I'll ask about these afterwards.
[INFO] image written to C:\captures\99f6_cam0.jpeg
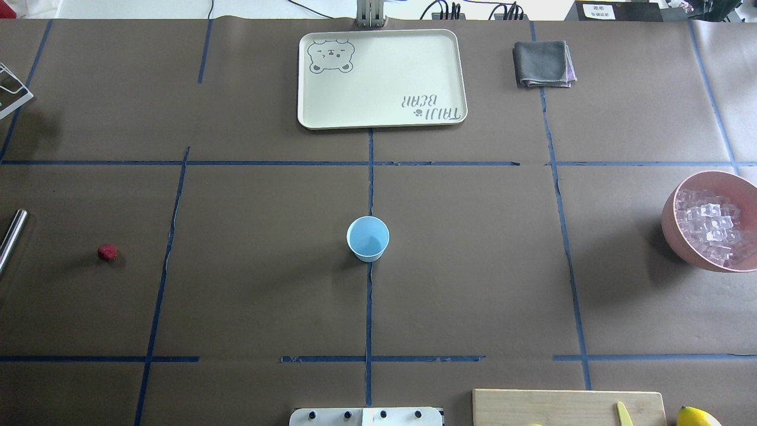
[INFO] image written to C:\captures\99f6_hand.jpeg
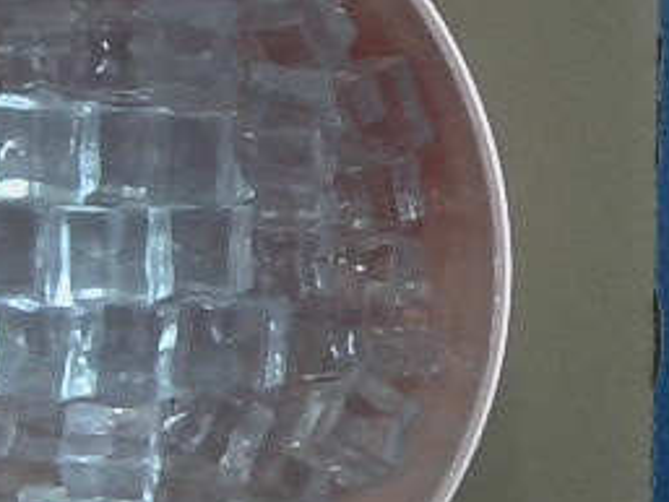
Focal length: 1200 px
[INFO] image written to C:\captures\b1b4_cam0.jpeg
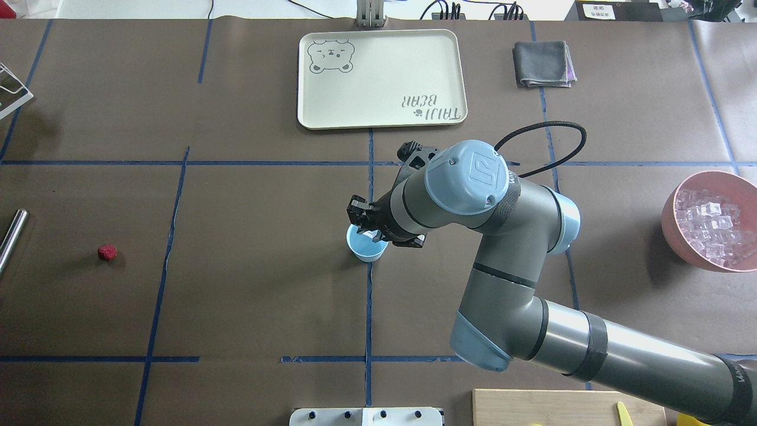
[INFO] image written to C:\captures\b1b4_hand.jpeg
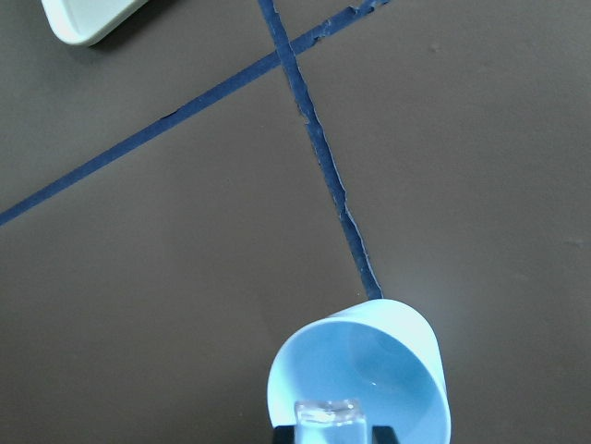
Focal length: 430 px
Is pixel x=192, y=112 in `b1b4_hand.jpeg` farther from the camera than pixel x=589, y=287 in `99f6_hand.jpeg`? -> no
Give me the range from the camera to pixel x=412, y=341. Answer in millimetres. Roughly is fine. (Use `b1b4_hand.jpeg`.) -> 175
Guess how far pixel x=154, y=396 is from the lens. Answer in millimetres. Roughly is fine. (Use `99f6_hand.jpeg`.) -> 313
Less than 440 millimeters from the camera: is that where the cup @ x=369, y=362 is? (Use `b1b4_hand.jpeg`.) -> yes
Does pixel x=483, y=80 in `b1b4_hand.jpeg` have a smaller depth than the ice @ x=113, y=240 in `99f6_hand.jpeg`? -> yes
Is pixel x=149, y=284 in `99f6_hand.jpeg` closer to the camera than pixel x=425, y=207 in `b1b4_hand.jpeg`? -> no
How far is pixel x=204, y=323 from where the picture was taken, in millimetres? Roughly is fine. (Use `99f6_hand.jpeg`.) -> 311
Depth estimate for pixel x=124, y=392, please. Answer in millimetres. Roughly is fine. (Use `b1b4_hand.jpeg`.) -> 334
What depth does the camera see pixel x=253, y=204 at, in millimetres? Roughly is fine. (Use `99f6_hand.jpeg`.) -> 307
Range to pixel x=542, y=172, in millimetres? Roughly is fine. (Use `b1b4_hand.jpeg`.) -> 219
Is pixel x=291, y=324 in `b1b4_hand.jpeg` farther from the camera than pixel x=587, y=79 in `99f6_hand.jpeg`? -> no
